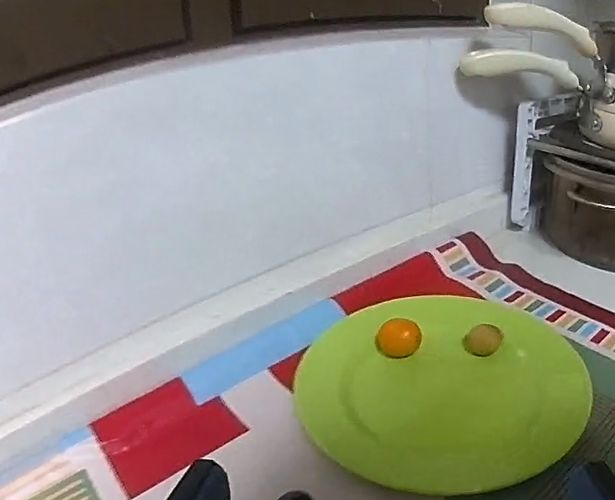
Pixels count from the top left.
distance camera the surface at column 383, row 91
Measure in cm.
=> Approximately 46.5 centimetres.
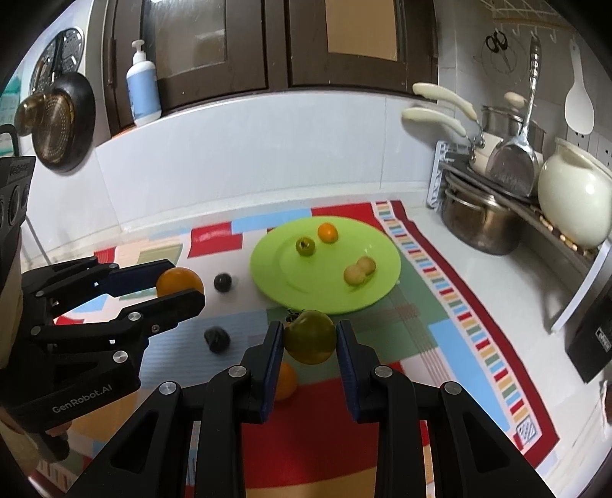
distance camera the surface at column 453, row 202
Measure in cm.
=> Approximately 38.6 centimetres.
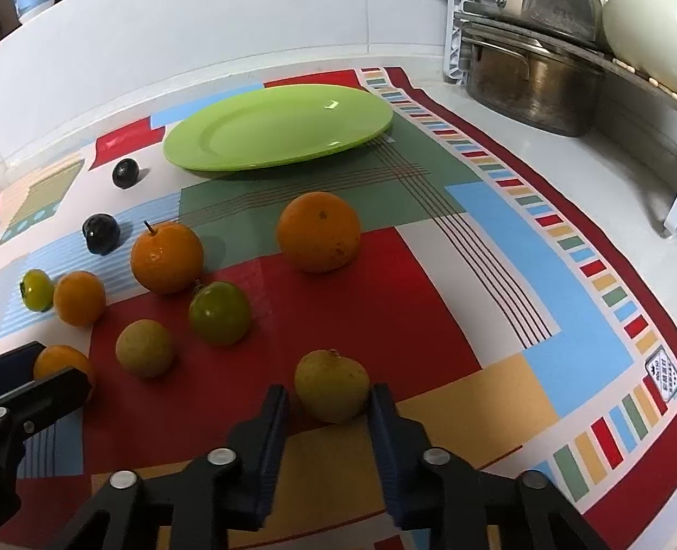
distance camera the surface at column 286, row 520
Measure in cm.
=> Approximately 9.3 centimetres.
